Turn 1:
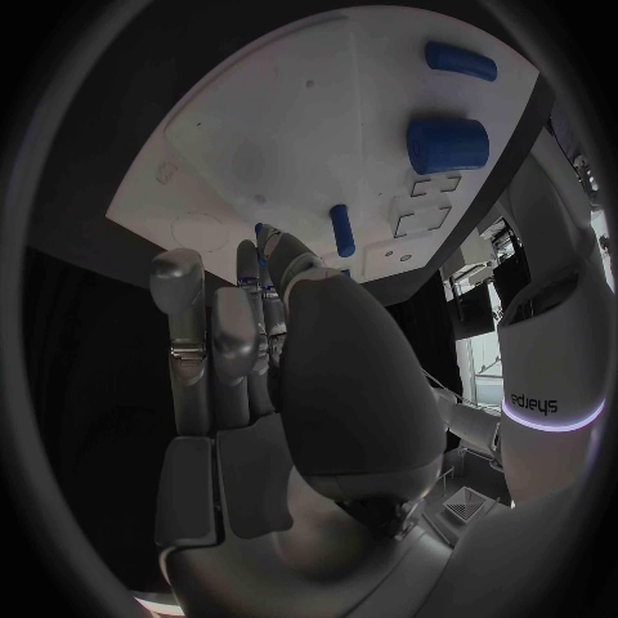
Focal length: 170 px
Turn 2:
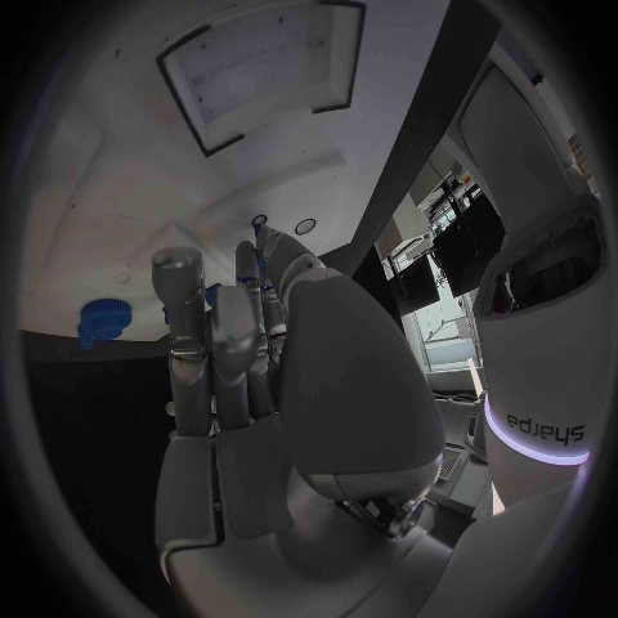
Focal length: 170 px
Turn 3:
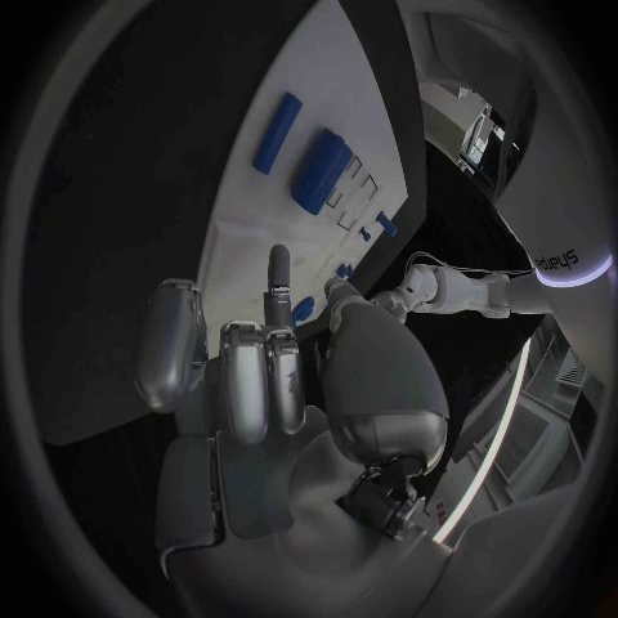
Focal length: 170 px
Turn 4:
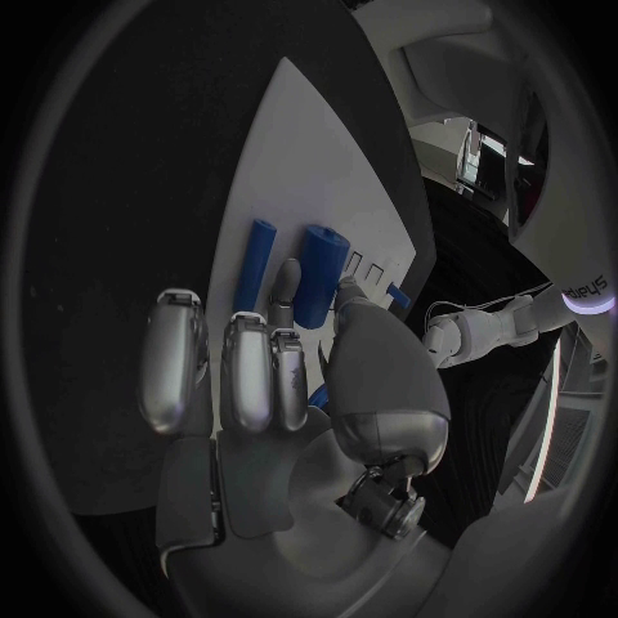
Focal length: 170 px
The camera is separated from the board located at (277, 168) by 8.8 centimeters.
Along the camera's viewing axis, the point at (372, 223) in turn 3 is 31.3 centimeters out.
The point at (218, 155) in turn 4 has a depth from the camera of 6.7 centimeters.
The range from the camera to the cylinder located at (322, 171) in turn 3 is 13.2 centimeters.
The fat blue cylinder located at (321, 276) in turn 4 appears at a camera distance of 12.3 centimeters.
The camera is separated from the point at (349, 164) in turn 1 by 10.7 centimeters.
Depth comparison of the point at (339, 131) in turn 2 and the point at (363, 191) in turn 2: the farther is the point at (363, 191) in turn 2.
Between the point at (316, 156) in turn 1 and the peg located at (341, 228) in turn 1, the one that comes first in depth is the point at (316, 156) in turn 1.
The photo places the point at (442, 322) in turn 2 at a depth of 305.2 centimeters.
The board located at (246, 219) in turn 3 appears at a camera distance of 15.2 centimeters.
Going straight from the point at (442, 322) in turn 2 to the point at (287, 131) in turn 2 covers 422.5 centimeters.
